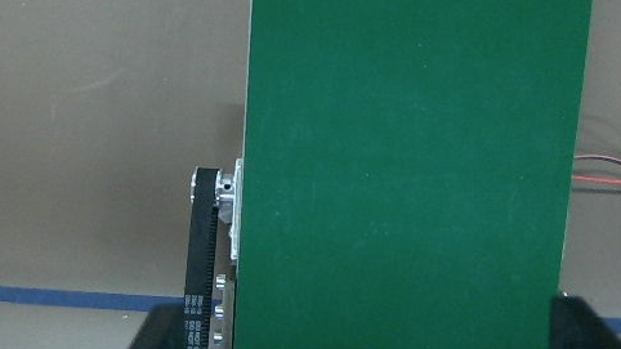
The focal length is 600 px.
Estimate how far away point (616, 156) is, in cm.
34.6
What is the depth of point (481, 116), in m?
0.267
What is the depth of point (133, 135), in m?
0.338
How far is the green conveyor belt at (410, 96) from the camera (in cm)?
26.5
